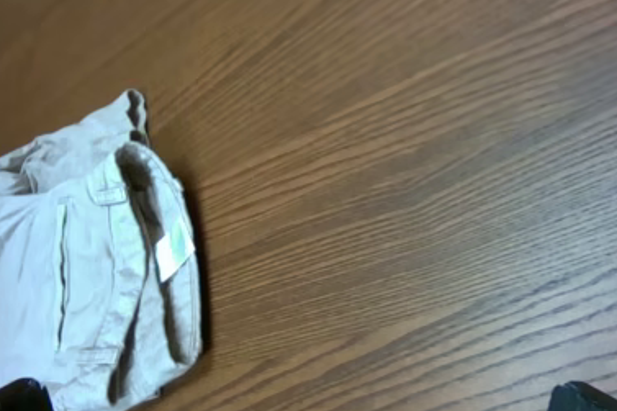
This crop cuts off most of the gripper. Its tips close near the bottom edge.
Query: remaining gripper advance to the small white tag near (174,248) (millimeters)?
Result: 321
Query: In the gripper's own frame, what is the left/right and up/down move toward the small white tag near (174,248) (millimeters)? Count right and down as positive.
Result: (-106, 140)
